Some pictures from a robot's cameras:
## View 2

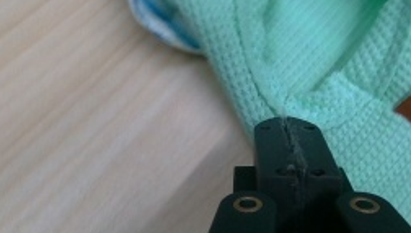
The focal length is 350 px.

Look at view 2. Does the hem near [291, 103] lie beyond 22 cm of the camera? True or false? false
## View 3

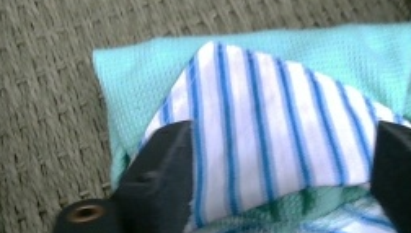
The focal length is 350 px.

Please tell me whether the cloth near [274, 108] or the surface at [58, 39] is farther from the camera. surface at [58, 39]
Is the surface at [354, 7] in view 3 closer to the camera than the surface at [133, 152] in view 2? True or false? false
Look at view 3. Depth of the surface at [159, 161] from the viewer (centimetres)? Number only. 8.0
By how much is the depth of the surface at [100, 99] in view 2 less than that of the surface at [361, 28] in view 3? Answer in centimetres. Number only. 4.9
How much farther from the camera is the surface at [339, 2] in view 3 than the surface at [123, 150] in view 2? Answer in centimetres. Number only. 9.5
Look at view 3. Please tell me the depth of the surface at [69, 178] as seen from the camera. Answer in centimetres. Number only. 19.0
